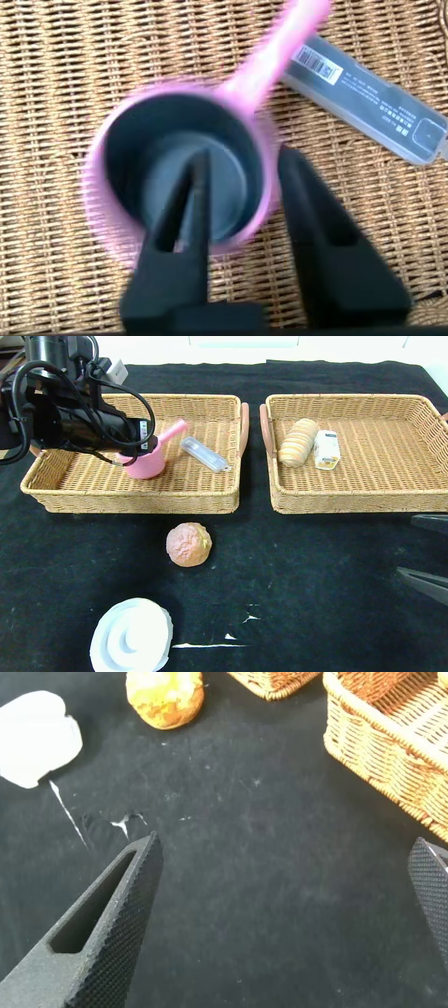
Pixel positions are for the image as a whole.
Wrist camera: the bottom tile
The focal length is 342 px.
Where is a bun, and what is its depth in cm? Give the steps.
Location: (167, 697)
Endpoints: (128, 701), (202, 701)
Span in the image = 202 - 128 = 74 px
Actual span ≈ 7.4 cm
Depth = focal length · actual span / span in the image = 342 · 7.4 / 74 = 34.2 cm
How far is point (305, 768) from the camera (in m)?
0.308
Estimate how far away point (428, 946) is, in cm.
22.5
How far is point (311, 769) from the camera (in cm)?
30.6
